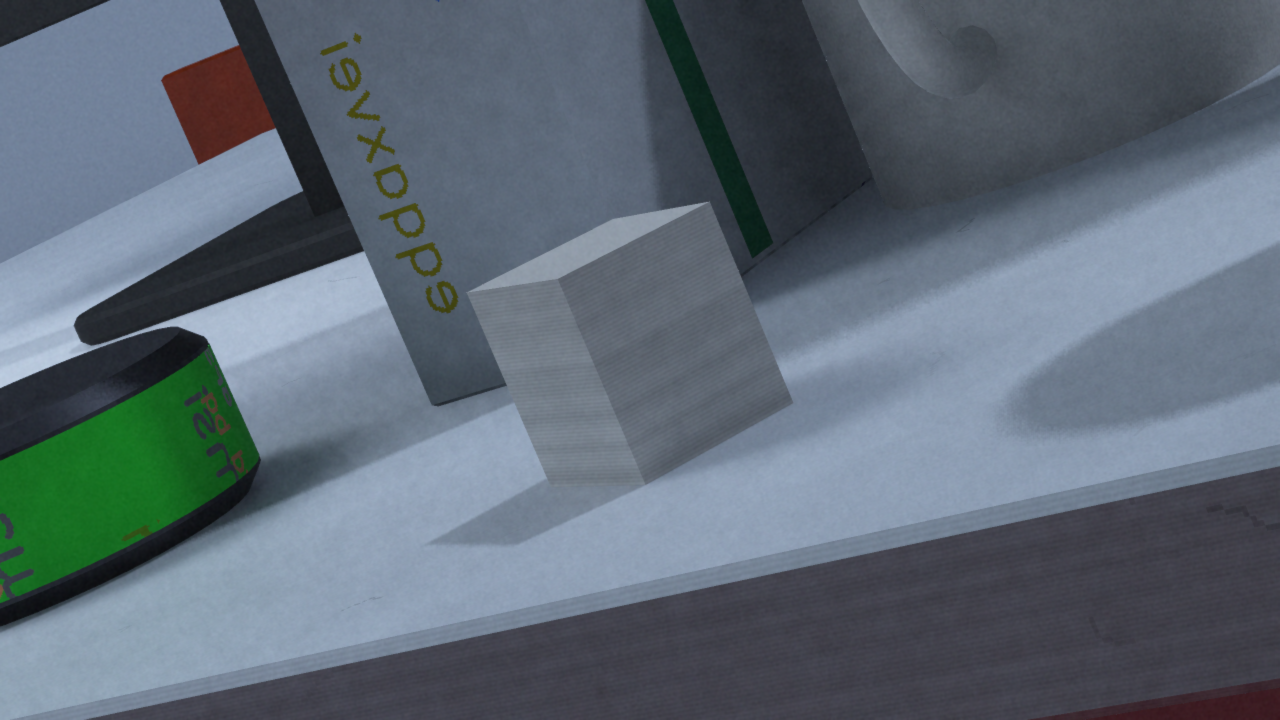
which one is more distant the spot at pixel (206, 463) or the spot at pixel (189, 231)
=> spot at pixel (189, 231)
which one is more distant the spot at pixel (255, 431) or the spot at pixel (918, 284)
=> spot at pixel (255, 431)
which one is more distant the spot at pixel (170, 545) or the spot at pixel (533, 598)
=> spot at pixel (170, 545)
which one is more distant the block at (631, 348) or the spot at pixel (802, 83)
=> spot at pixel (802, 83)
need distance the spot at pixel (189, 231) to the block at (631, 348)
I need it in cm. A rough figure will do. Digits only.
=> 89
